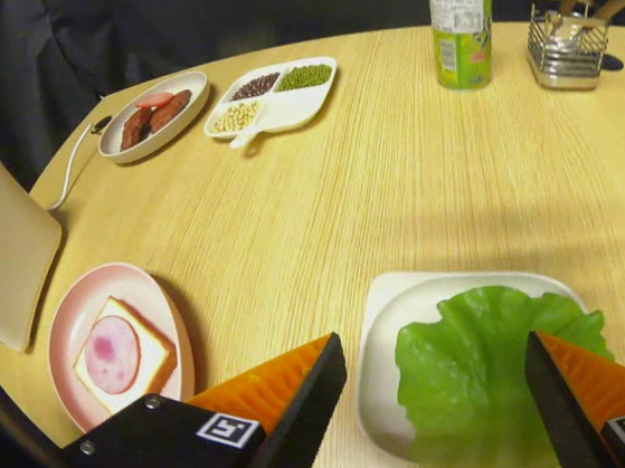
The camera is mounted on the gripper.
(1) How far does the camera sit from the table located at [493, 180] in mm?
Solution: 271 millimetres
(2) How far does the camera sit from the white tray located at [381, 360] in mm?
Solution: 214 millimetres
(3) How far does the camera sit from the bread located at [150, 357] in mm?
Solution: 243 millimetres
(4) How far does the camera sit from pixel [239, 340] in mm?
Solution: 270 millimetres
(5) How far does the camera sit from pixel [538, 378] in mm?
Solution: 109 millimetres
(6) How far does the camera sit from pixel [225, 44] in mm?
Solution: 728 millimetres
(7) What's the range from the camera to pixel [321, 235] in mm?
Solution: 302 millimetres
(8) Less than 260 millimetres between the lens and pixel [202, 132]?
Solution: no
